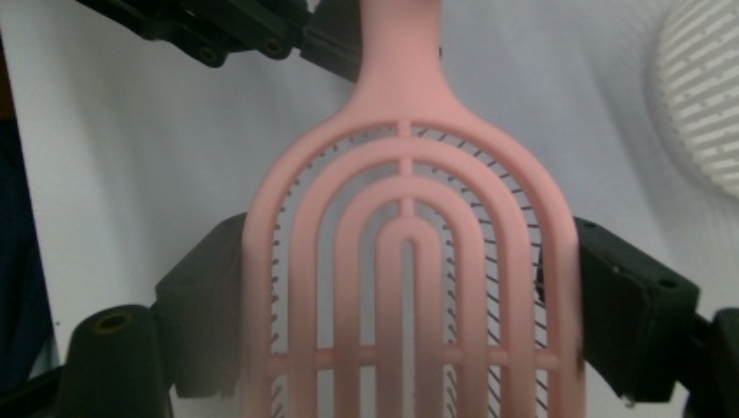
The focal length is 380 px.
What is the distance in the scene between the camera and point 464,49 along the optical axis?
0.192 m

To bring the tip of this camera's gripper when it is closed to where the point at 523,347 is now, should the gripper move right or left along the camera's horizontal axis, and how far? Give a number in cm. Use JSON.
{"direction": "right", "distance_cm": 1.9}

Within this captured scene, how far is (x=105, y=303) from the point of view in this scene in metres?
0.189

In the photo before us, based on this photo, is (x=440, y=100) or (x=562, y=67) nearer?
(x=440, y=100)

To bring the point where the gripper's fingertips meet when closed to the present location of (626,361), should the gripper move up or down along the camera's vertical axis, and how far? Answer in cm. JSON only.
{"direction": "down", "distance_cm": 1.9}

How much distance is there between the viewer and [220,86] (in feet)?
0.641

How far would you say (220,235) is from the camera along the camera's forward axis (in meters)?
0.078

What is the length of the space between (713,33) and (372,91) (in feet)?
0.519

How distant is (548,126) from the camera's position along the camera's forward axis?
186mm

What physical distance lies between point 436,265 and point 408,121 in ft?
0.099

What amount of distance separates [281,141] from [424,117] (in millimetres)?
127

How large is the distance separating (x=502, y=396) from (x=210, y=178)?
0.553 feet

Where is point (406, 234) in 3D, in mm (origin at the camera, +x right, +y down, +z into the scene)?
(7, 5, 74)

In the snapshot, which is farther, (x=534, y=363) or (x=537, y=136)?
(x=537, y=136)

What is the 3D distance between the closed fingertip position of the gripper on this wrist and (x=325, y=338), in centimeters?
9.4

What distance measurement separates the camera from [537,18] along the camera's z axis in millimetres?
191

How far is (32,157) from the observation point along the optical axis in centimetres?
19.4

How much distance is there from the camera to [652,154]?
7.19 inches

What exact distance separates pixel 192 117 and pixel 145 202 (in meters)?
0.050

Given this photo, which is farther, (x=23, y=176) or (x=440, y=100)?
(x=23, y=176)

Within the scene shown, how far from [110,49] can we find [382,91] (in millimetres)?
193

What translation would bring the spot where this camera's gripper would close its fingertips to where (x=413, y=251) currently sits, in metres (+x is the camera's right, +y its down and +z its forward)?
(0.000, 0.002, -0.038)

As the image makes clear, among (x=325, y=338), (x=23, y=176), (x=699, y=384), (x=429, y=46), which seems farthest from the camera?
(x=23, y=176)

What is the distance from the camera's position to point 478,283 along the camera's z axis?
70 millimetres

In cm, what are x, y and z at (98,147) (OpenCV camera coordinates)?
(-14.0, -3.2, 19.5)

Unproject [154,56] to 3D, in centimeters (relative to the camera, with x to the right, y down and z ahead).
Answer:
(-11.3, -8.0, 19.8)

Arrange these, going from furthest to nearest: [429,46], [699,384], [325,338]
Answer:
[325,338] > [429,46] > [699,384]
